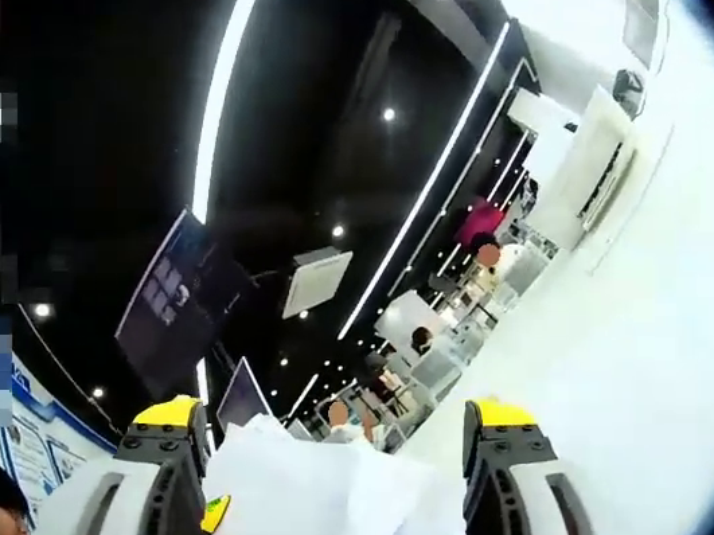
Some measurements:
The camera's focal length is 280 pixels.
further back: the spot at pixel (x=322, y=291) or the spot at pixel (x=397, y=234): The spot at pixel (x=397, y=234)
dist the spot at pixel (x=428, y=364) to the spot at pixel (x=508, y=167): 5.19 m
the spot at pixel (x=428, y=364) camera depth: 2.56 m
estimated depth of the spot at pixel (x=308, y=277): 3.36 m
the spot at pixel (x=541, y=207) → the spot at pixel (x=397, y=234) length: 3.96 m
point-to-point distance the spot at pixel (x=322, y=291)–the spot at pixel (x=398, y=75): 2.85 m
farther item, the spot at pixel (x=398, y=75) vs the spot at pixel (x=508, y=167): The spot at pixel (x=508, y=167)
